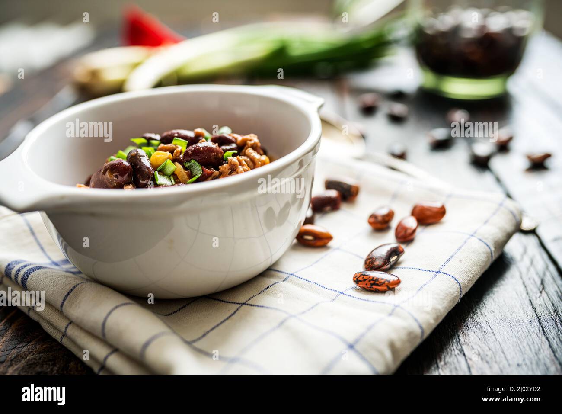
length the kidney bean at pixel [376, 280] please
In cm, please. A rough figure will do. Reply in plain English. The length of the kidney bean at pixel [376, 280] is about 2 cm.
Between the kidney bean at pixel [376, 280] and the bowl handle at pixel [298, 94], how far is it in cm? A rough figure will do. Reply in plain English. The actual distance between the bowl handle at pixel [298, 94] and the kidney bean at pixel [376, 280] is close to 11 cm.
Of the bowl handle at pixel [298, 94] and the kidney bean at pixel [376, 280], which sits deeper in the scene? Reply in plain English. Between the kidney bean at pixel [376, 280] and the bowl handle at pixel [298, 94], the one that lies farther from the camera is the bowl handle.
